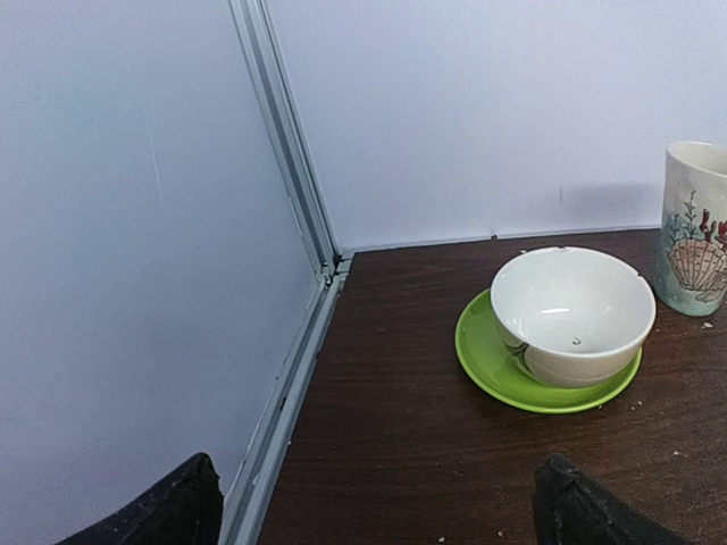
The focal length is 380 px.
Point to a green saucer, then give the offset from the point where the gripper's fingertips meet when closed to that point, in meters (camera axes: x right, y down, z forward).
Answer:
(489,360), offset (0.086, 0.005, 0.183)

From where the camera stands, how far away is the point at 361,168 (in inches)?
17.88

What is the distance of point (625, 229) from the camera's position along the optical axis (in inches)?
16.23

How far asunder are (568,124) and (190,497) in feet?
1.536

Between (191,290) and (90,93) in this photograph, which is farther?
(191,290)

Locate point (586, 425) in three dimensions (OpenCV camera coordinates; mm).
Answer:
(146, 97, 222)

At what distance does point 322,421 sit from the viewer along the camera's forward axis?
0.910 ft

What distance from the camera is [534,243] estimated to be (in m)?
0.424

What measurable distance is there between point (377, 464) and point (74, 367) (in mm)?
197

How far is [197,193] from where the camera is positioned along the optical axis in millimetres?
280

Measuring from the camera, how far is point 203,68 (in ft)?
0.934

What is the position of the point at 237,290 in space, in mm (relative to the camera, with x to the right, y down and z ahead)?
(-123, 6, 332)

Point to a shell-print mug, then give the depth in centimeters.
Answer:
(695,227), 22.4 centimeters

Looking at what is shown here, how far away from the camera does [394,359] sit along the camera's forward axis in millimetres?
316

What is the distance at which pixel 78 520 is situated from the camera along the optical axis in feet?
0.441

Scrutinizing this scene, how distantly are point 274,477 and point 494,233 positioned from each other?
0.380 metres

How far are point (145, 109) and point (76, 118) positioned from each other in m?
0.065

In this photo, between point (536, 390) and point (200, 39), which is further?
point (200, 39)

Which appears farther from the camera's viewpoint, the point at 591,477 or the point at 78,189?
the point at 591,477
